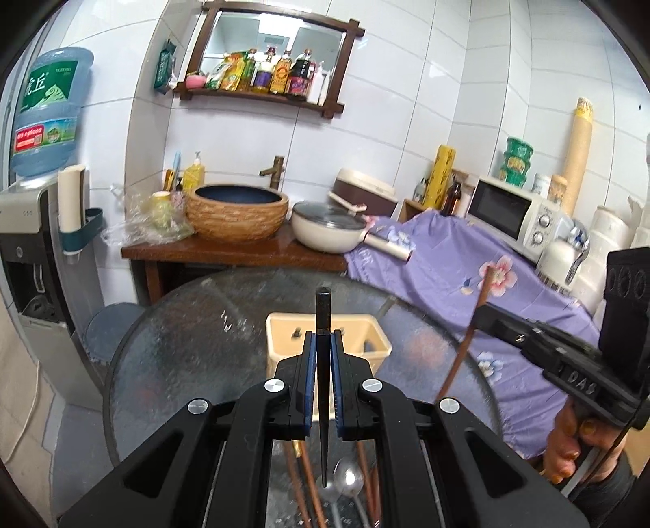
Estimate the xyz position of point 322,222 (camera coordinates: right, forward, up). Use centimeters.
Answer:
(-0.6, 82.0, 17.0)

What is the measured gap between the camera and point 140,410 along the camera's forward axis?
0.26m

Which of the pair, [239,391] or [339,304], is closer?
[239,391]

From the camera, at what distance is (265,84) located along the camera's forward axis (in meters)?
0.80

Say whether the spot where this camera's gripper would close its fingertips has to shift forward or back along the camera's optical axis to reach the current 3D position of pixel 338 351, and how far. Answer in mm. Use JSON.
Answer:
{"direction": "back", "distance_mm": 28}

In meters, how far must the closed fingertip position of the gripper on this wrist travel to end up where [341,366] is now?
0.04

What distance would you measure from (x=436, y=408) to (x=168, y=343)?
469mm

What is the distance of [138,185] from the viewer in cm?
68.2

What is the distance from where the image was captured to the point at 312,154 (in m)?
1.10

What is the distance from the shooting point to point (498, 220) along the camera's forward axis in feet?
2.85

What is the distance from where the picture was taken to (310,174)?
3.760 feet

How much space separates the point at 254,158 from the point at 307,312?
813 millimetres

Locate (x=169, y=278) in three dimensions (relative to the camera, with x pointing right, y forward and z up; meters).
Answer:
(-0.595, 0.823, -0.019)

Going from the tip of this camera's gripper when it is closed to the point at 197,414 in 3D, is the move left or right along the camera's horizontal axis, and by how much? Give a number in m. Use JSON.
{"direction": "left", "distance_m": 0.040}

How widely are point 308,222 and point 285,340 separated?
574mm

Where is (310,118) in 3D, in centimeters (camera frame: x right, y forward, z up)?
(-6.4, 100.3, 72.2)

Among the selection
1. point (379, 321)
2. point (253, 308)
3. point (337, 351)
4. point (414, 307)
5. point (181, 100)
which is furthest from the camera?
point (181, 100)

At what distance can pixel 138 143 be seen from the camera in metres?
0.59

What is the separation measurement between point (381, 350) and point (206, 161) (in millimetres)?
1088

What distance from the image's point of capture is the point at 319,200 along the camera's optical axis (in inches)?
48.20

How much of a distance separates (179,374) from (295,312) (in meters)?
0.30

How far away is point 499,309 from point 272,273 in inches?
24.81

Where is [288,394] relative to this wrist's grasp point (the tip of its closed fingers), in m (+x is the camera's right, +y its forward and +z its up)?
(-0.012, -0.051, -0.007)

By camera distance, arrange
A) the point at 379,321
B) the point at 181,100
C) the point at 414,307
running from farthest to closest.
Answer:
the point at 181,100, the point at 414,307, the point at 379,321

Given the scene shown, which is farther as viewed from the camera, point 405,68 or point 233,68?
point 405,68

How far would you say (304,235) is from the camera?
868 mm

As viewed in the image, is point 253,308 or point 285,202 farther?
point 285,202
